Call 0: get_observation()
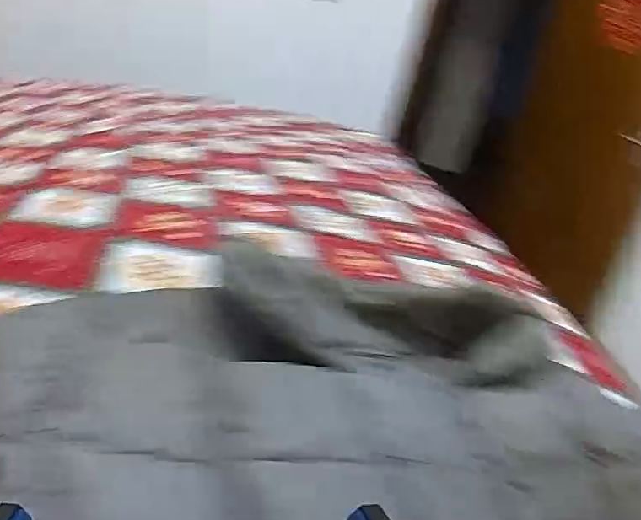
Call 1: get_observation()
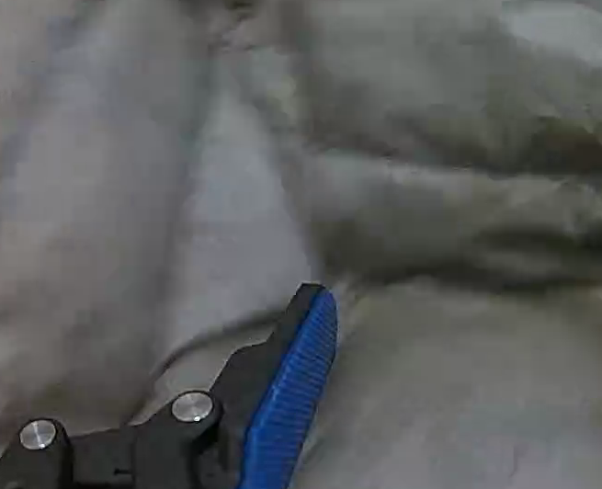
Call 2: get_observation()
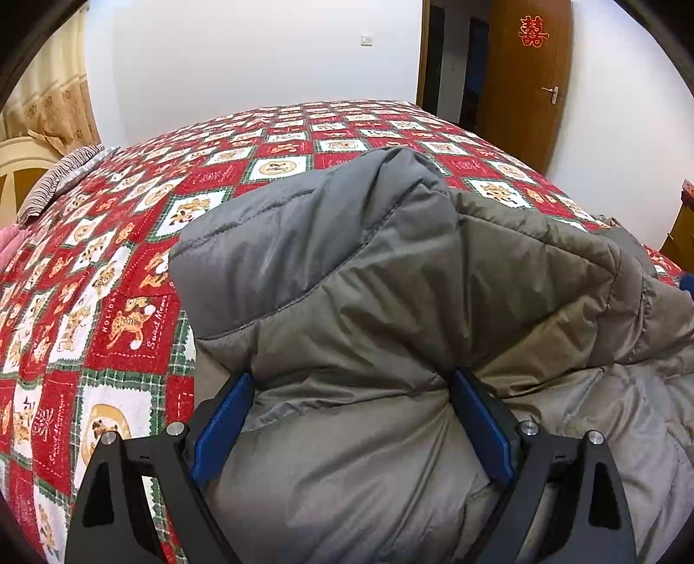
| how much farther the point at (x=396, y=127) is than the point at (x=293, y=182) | 0.43 metres |
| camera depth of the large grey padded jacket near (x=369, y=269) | 0.09 metres |
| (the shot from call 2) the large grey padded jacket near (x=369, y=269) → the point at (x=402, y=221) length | 0.02 metres |
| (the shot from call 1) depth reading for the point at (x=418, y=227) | 0.13 metres |
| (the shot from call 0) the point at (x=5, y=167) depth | 0.55 metres |
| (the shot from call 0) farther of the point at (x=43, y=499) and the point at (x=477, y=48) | the point at (x=477, y=48) |
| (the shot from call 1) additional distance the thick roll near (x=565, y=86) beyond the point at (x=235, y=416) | 0.03 metres |
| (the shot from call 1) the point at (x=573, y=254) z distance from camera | 0.12 metres |
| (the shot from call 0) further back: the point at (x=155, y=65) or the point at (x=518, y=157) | the point at (x=518, y=157) |
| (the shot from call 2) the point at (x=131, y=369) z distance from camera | 0.13 metres |
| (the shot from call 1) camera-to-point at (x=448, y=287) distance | 0.13 metres |
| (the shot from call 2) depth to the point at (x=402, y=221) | 0.09 metres |
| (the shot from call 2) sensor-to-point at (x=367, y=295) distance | 0.09 metres |
